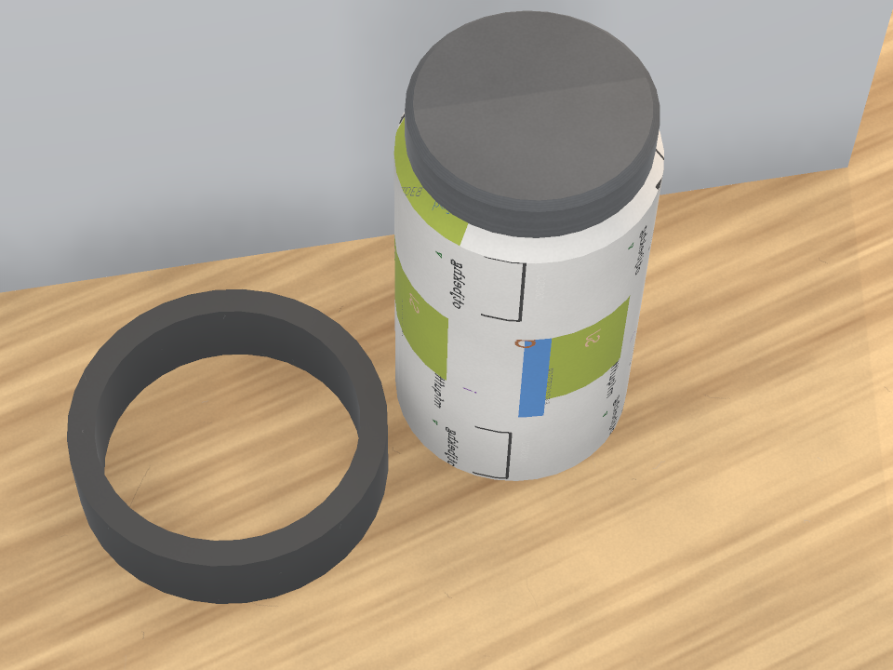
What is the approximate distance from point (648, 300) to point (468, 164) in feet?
0.523

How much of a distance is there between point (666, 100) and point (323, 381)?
0.134 m

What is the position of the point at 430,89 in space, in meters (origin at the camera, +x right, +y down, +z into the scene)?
(-0.004, -0.061, 0.543)

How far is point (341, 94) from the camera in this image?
62.5 cm

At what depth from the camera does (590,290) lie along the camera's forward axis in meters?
0.557

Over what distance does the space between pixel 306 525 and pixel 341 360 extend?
5.5cm

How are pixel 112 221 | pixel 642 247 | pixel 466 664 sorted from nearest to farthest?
pixel 642 247, pixel 466 664, pixel 112 221

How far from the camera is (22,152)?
0.619 m

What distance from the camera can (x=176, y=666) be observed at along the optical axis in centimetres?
60.8

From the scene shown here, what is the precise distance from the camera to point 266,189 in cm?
65.6

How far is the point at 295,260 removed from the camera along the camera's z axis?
68.2cm

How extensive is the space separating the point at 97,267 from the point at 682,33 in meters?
0.193

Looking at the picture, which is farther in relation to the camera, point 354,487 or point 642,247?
point 354,487

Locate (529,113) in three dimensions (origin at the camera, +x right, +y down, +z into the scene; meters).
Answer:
(0.021, -0.055, 0.540)

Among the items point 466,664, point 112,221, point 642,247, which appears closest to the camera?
point 642,247

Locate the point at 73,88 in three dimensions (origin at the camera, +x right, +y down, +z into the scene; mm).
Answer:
(-103, -68, 600)

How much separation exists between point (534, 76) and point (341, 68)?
87 millimetres

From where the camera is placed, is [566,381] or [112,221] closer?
[566,381]

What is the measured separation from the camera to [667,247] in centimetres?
68.7

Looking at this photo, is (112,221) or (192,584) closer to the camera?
(192,584)

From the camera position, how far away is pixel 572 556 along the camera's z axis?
628 millimetres

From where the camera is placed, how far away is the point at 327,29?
0.600m

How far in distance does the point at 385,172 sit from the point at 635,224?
5.23 inches
